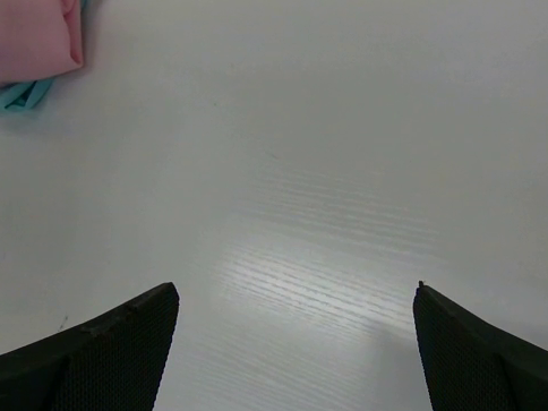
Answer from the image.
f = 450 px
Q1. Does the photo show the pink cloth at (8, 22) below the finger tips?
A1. No.

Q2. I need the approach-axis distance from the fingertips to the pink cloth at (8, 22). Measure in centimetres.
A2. 34.0 centimetres.

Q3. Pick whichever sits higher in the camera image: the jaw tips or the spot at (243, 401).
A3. The jaw tips.

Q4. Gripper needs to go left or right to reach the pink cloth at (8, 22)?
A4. Left.

